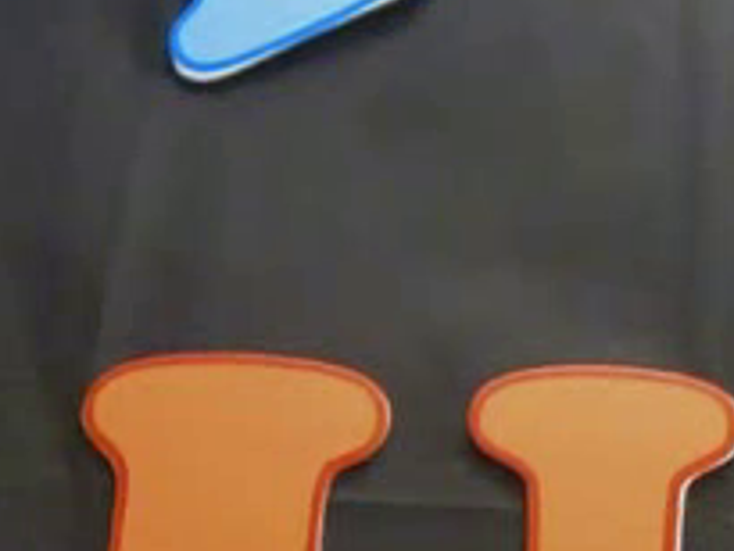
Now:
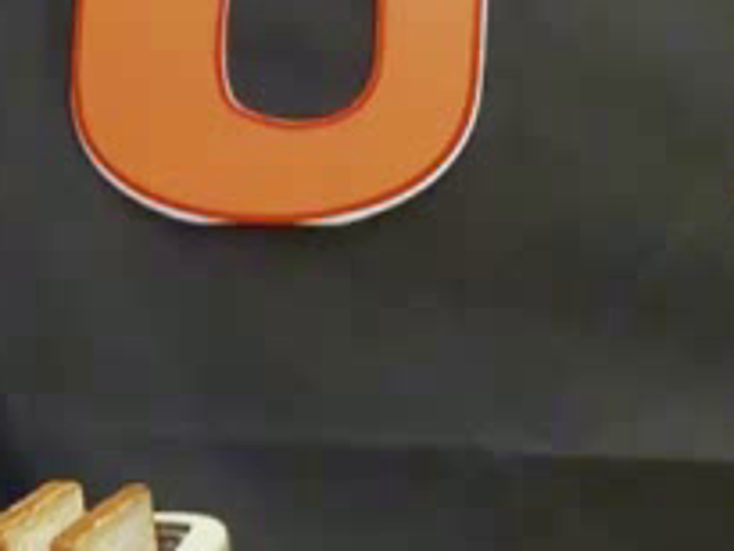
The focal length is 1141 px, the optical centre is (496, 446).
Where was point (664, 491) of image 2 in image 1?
out of view
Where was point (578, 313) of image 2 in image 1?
out of view
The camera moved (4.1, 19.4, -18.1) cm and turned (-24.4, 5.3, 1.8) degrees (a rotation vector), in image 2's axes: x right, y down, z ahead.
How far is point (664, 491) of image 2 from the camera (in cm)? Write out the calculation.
Match in image 1: out of view, so can't triangulate
Estimated depth: about 77.2 cm
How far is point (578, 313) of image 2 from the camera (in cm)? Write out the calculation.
Match in image 1: out of view, so can't triangulate
Estimated depth: about 75.2 cm
